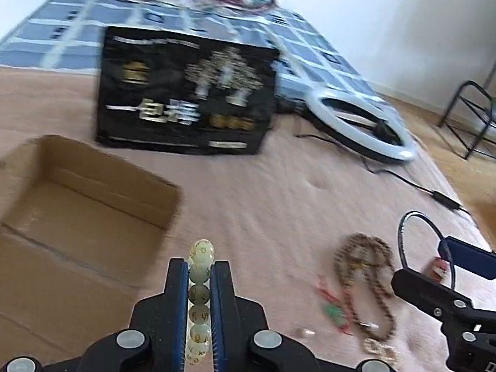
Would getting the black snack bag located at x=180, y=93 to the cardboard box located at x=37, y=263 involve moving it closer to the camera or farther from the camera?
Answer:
Closer.
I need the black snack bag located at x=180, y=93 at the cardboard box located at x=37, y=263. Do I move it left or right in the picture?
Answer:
Left.
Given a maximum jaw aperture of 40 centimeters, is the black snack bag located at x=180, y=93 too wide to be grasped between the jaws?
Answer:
No.
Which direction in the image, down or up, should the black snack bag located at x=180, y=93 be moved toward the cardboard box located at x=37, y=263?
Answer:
Down.
